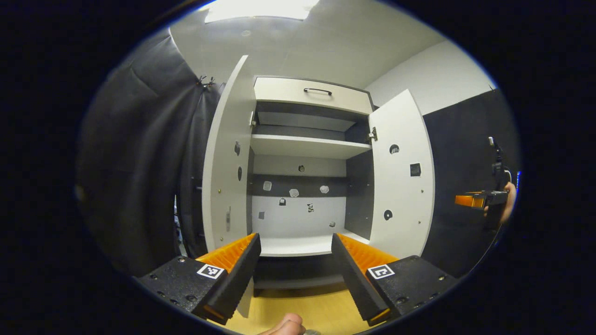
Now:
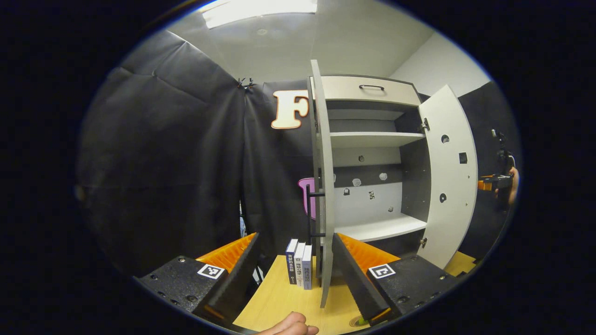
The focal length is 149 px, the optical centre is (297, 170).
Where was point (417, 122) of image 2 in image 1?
[366, 132]
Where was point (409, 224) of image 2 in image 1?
hidden
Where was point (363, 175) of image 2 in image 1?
[302, 186]
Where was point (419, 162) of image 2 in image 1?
[364, 175]
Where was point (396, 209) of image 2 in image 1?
[339, 225]
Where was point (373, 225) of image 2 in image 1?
[307, 240]
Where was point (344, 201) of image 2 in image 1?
[279, 211]
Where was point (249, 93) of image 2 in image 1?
[206, 91]
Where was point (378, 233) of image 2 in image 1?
[309, 249]
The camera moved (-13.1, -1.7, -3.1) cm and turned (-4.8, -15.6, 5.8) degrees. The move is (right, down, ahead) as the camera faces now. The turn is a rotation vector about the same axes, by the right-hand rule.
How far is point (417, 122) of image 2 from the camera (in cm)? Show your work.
Same point in image 1: (366, 132)
Lens distortion: too large to triangulate
Depth by eye ≈ 47.3 cm
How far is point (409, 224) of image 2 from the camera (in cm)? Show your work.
Same point in image 1: hidden, so can't triangulate
Depth by eye ≈ 49.6 cm
